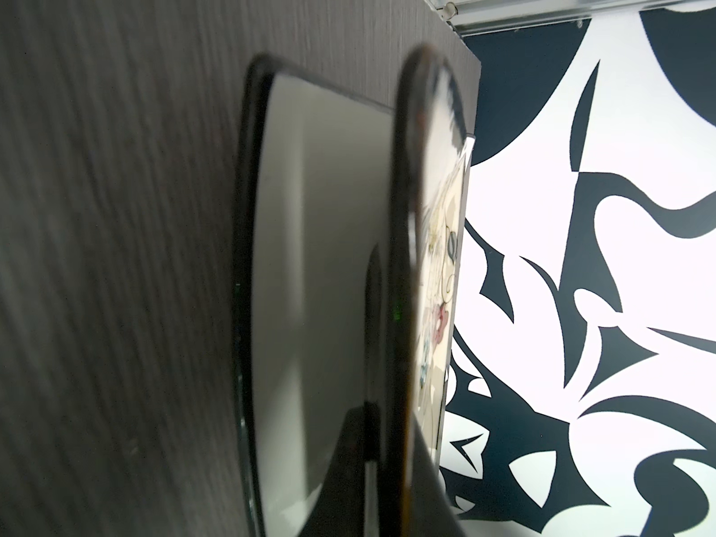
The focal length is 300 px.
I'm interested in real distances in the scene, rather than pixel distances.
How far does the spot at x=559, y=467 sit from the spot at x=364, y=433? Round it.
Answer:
Approximately 21 inches.
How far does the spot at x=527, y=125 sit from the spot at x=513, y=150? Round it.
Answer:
Approximately 1 inch.
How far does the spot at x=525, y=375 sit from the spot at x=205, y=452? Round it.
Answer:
Approximately 18 inches.
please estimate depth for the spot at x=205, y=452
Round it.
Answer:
Approximately 4 inches.
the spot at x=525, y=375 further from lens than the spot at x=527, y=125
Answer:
Yes.
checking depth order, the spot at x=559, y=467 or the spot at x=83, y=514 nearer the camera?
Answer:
The spot at x=83, y=514.
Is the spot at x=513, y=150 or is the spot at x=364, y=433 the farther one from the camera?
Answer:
The spot at x=513, y=150.
